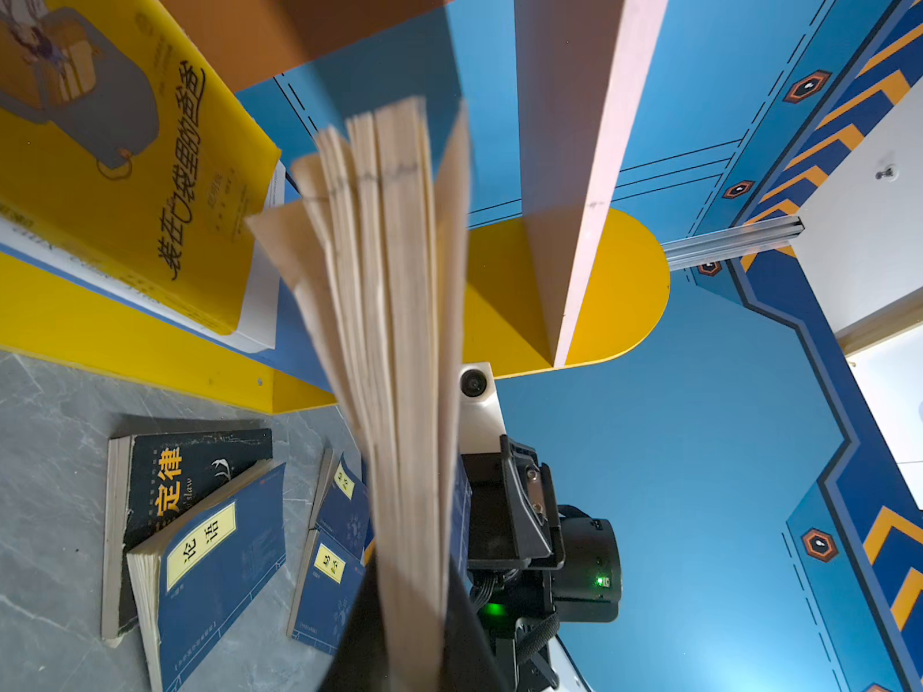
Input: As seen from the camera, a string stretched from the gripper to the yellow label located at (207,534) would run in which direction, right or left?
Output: left
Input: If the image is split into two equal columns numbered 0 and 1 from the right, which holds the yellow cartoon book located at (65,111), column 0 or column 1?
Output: column 1
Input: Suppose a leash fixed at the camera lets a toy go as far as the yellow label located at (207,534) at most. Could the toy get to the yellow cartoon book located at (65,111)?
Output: yes
